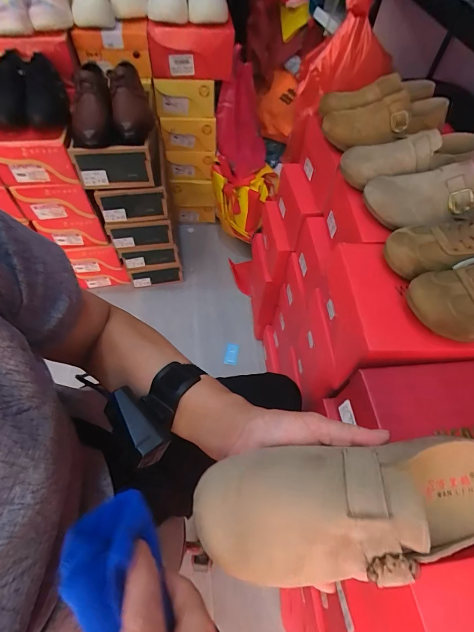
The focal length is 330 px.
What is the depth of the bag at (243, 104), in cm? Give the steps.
Edges: (235, 45), (256, 172)
Physical span ~ 44.0 cm
Apparent span = sqrt((256 - 235)**2 + (172 - 45)**2) = 129 px
Depth = focal length * physical span / apparent span = 330 * 44.0 / 129 = 112.6 cm
